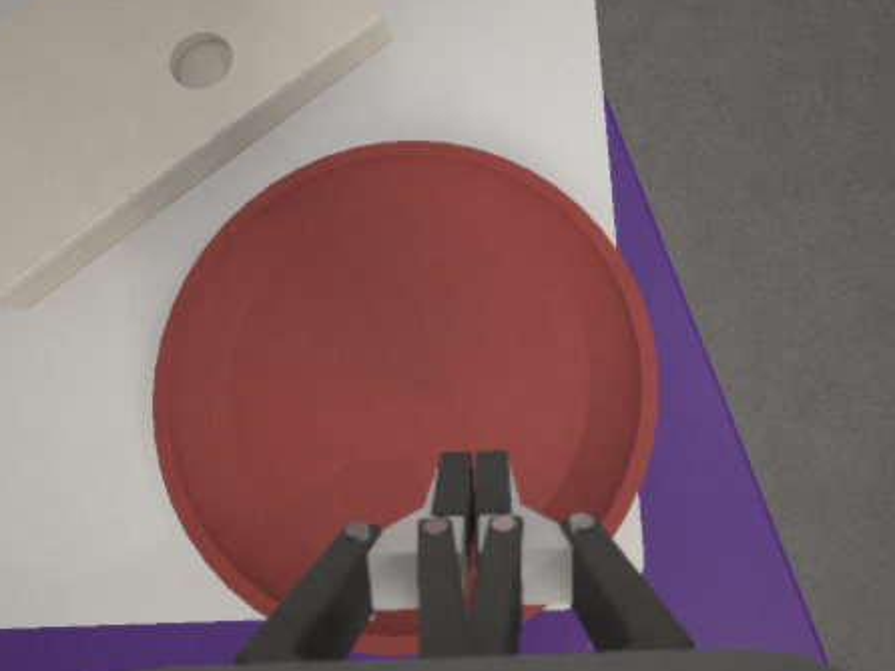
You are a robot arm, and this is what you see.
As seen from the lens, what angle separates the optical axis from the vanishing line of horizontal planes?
about 80 degrees

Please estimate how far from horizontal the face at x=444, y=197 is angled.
about 22 degrees

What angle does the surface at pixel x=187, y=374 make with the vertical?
about 57 degrees

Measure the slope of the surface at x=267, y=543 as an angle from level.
about 25 degrees

